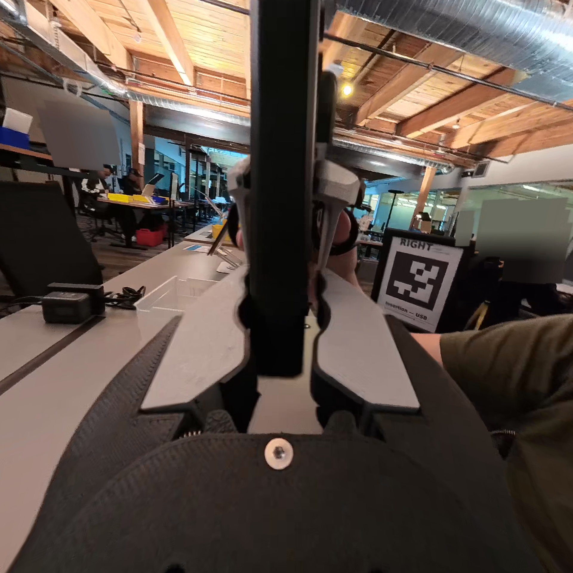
Depth of the spot at column 306, row 36 from the viewer?
[a] 65 mm [b] 37 mm
Answer:
[a]
What is the depth value of the long black bar-shaped hub near column 279, row 217?
[a] 308 mm [b] 127 mm [c] 82 mm [d] 198 mm
Answer:
[c]
What depth does the camera see the grey table near column 46, row 387 at?
[a] 211 mm [b] 121 mm [c] 368 mm
Answer:
[c]
As seen in the photo, which lies farther from the camera: the spot at column 386, row 402 or the black power adapter near column 72, row 302?
[a] the black power adapter near column 72, row 302 [b] the spot at column 386, row 402
Answer:
[a]
